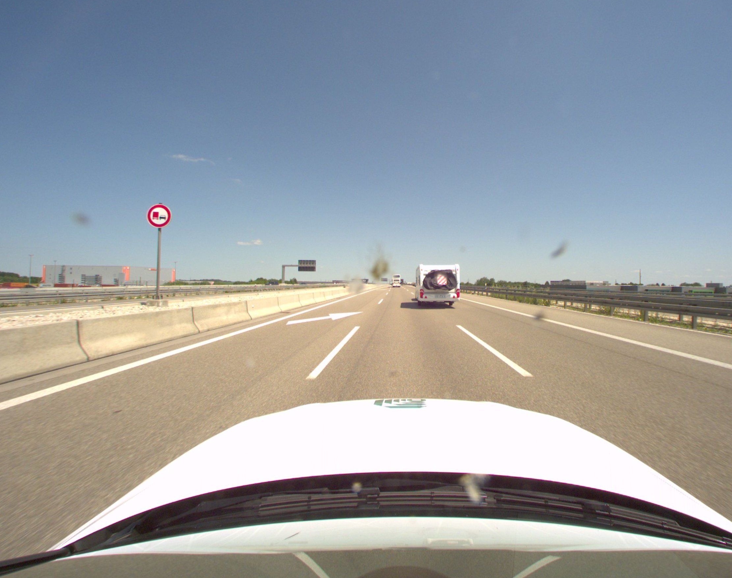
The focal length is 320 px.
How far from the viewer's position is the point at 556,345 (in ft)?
23.1

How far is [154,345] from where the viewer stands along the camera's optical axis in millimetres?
8583

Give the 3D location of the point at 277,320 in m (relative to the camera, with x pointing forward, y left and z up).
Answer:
(13.64, 3.55, -1.27)

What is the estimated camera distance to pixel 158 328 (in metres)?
9.07

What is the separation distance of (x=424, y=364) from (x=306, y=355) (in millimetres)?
2522

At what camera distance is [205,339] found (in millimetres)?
9247

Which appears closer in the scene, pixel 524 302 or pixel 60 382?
pixel 60 382

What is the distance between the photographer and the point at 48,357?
6314 mm

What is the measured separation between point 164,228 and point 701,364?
46.4 ft

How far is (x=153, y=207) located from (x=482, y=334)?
35.7 ft

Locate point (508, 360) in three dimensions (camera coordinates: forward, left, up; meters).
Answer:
(5.82, -2.71, -1.34)

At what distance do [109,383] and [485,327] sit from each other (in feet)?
30.1

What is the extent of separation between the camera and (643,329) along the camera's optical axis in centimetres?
907

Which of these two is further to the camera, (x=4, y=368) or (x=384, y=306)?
(x=384, y=306)

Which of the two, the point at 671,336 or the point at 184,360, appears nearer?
the point at 184,360

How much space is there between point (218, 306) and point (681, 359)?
42.3 ft

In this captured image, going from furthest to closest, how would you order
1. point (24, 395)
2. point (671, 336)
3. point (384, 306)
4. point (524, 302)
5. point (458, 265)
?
point (524, 302) → point (384, 306) → point (458, 265) → point (671, 336) → point (24, 395)

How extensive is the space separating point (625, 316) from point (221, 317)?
16727mm

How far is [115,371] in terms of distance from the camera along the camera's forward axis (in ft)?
20.0

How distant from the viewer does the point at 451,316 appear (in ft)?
44.4

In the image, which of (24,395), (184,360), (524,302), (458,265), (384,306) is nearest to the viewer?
(24,395)

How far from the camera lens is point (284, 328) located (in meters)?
11.1

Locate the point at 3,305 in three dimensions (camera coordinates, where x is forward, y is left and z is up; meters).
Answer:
(22.92, 23.08, -1.01)
